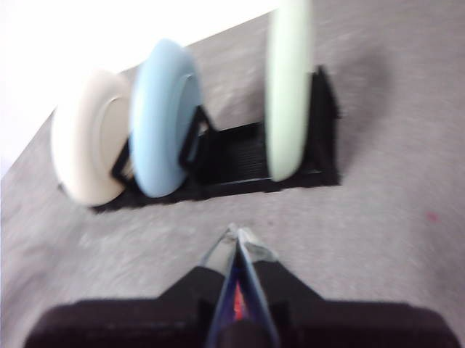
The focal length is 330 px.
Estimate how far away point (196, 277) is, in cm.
8.9
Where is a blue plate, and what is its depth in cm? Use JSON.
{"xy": [167, 97], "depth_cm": 34.1}
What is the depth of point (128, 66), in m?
0.905
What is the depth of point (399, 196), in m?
0.322
